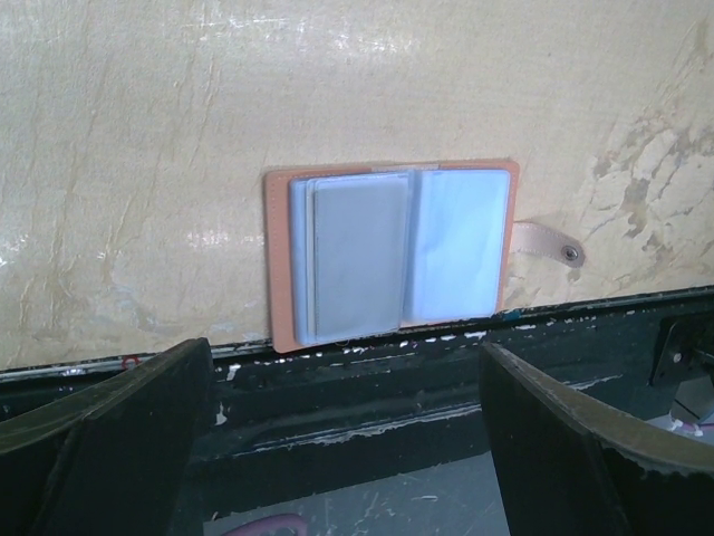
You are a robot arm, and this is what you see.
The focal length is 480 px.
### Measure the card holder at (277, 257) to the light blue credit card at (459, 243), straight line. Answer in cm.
Estimated: 11.2 cm.

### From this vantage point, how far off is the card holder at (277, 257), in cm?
Its depth is about 26.0 cm.

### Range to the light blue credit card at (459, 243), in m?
Looks like 0.296 m.

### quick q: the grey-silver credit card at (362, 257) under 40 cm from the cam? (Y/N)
Y

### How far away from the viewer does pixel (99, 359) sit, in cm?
24.8 cm, roughly.

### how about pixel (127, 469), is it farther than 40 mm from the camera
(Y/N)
Y

